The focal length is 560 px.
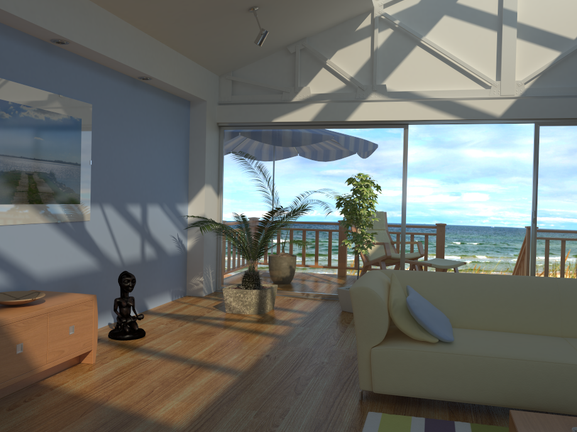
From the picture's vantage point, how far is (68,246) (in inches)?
168

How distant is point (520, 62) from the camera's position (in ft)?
18.9

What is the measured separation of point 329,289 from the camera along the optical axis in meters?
6.35

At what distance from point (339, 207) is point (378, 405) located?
9.52 feet

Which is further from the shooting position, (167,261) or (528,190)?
(528,190)

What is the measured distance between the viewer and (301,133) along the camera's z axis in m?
6.39

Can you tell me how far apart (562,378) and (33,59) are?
3791 millimetres

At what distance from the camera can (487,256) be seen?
12120 mm

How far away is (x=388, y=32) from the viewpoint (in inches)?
240

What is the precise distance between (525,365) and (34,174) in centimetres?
331

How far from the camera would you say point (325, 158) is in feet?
20.8

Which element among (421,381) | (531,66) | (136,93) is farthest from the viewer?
(531,66)

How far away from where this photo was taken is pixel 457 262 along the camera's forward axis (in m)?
6.62

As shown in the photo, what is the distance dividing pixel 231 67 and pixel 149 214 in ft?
6.77

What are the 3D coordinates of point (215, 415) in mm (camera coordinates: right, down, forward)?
(-374, 1028, 2886)

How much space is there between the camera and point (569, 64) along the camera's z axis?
565 centimetres

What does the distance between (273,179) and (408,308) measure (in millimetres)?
3647

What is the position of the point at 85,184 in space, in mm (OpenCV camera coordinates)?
(-1611, -253, 4428)

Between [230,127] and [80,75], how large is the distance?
96.1 inches

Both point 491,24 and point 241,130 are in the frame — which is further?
point 241,130

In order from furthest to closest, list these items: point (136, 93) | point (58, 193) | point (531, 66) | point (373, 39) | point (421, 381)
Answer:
point (373, 39)
point (531, 66)
point (136, 93)
point (58, 193)
point (421, 381)

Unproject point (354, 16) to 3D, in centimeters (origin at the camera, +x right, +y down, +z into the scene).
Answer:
(74, -222, 616)

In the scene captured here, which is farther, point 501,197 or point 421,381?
point 501,197
